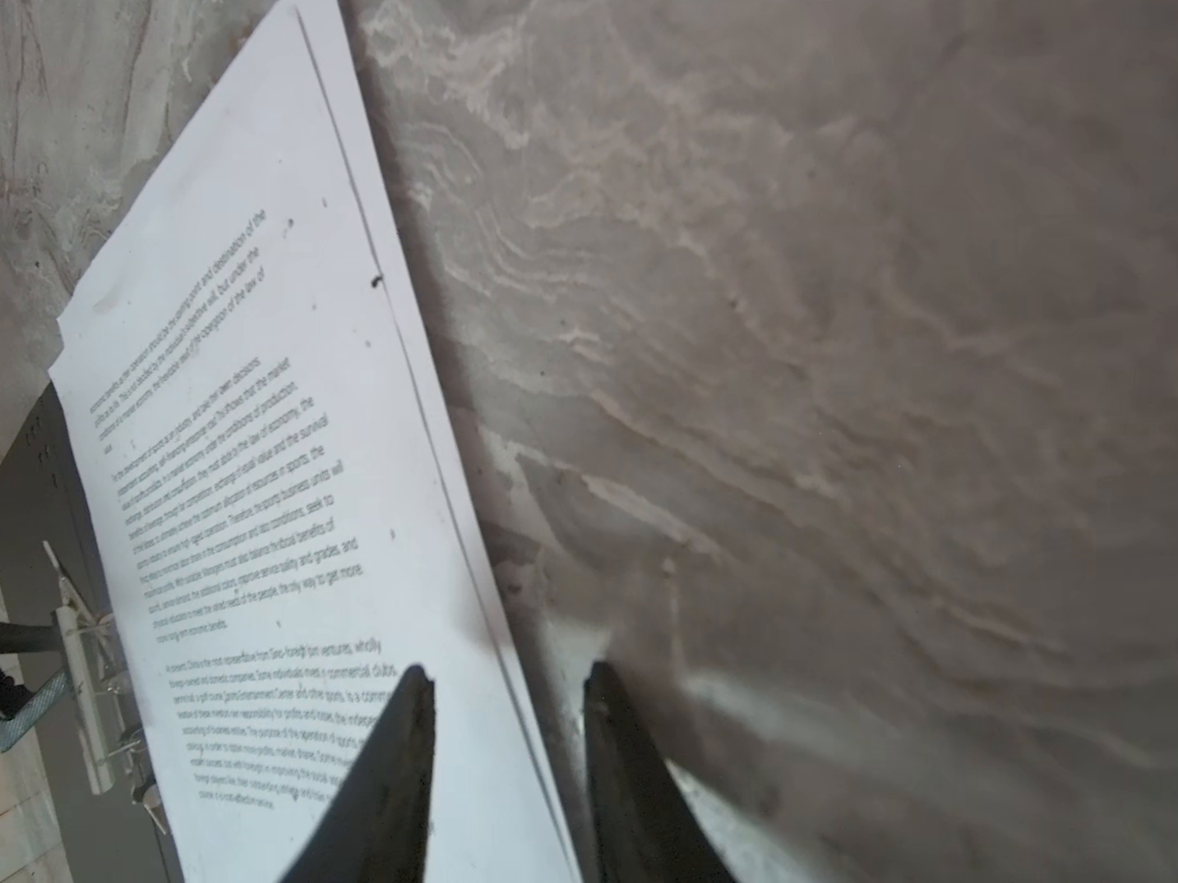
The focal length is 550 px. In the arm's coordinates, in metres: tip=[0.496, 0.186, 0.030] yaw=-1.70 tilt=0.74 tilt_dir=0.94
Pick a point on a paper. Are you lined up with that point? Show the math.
Paper: at (294, 559)
Going straight down, the gripper lands at: (542, 660)
Offset right in the image ≈ -0.077 m
Offset up in the image ≈ -0.002 m
Image right, in the arm's axes = (cos(yaw), sin(yaw)) = (cos(-1.70), sin(-1.70)) = (-0.129, -0.992)
Image up, in the arm's axes = (-sin(yaw), cos(yaw)) = (0.992, -0.129)
Move = offset right * image right + offset up * image up = -0.077 * (-0.129, -0.992) + (-0.002) * (0.992, -0.129) = (0.008, 0.077) m
Target = tip + move = (0.496, 0.186) + (0.008, 0.077) = (0.504, 0.263) m
Length of the move = sqrt(0.008^2 + 0.077^2) = 0.077 m
Lined up (within 0.02 m)? 0.077 >= 0.02, so no
